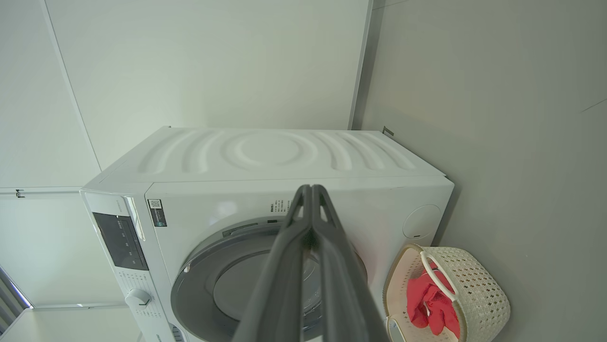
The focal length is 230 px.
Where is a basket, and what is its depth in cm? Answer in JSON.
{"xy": [481, 304], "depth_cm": 38.7}
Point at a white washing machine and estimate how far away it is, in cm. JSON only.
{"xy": [188, 201], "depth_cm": 46.5}
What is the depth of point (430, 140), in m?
0.67
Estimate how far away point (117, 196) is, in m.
0.44
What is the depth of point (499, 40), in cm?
46.4
